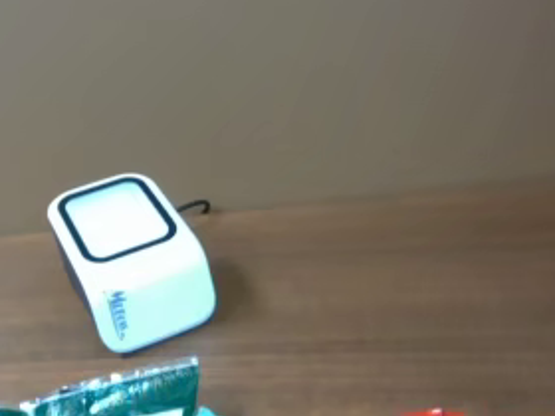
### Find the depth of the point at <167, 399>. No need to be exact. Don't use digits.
thirty-four centimetres

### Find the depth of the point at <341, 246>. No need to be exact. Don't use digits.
fifty-five centimetres

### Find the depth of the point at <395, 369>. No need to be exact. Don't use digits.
forty centimetres

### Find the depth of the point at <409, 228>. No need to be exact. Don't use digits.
fifty-six centimetres

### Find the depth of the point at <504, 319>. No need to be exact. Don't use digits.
forty-three centimetres

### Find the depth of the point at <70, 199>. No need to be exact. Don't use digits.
forty-eight centimetres

